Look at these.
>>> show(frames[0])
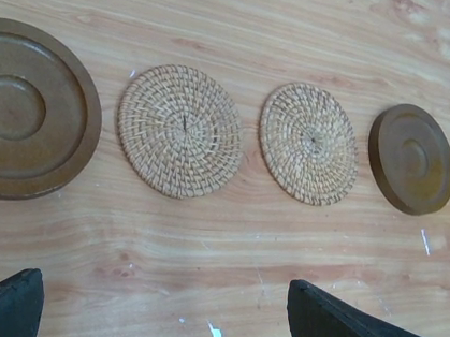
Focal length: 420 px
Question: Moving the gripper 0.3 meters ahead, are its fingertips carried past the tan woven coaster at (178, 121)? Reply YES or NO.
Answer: YES.

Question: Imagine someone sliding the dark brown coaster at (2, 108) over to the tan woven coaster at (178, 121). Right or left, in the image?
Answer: Right.

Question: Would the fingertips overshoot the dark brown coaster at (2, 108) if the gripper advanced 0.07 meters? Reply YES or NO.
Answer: NO.

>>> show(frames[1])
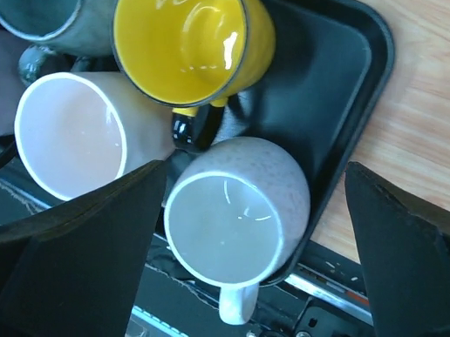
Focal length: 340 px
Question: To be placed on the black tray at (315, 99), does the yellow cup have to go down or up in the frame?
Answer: Down.

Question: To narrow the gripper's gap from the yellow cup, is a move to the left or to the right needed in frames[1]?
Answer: Left.

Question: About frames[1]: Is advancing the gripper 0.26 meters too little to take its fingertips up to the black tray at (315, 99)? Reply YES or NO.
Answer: NO.

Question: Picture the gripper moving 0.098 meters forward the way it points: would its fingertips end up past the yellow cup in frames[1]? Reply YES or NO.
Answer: NO.

